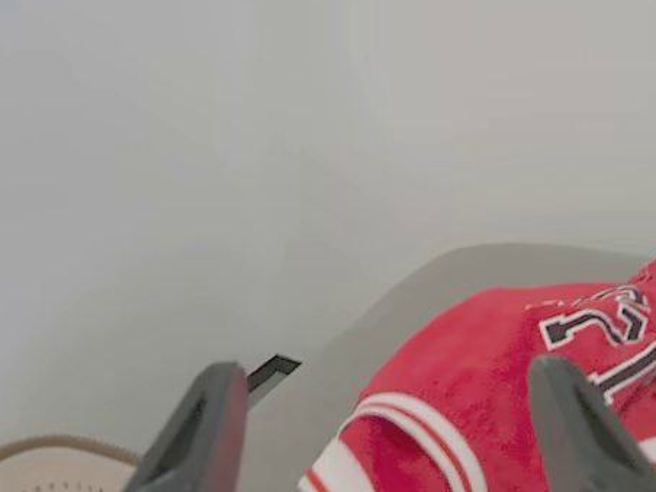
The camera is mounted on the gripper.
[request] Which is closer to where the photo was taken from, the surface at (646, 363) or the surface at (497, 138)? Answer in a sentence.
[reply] Measured from the camera, the closer of the surface at (646, 363) and the surface at (497, 138) is the surface at (646, 363).
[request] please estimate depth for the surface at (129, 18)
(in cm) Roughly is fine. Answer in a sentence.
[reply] The estimated depth of the surface at (129, 18) from the camera is 75 cm.
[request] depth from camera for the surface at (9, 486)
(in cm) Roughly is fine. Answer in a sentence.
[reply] The depth of the surface at (9, 486) is 73 cm.
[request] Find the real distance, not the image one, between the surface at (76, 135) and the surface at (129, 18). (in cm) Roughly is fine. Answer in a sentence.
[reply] The surface at (129, 18) lies at a distance from the surface at (76, 135) of about 13 cm.
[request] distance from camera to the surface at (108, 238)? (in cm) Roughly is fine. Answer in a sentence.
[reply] The image puts the surface at (108, 238) at a depth of 78 cm.
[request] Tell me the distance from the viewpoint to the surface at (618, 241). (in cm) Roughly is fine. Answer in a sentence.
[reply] The surface at (618, 241) is at a depth of 70 cm.
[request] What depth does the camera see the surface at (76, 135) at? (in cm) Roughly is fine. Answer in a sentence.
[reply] The surface at (76, 135) is at a depth of 72 cm.
